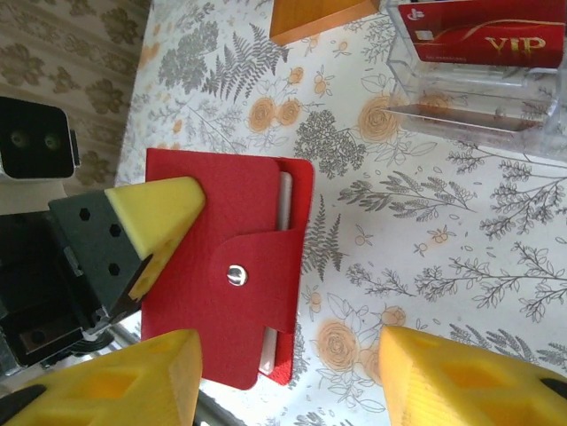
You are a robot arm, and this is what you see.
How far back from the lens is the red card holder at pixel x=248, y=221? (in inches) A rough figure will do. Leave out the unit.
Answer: 6
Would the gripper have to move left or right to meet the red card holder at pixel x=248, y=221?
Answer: left
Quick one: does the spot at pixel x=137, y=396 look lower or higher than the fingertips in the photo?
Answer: lower
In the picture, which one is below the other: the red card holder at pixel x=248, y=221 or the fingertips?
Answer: the fingertips
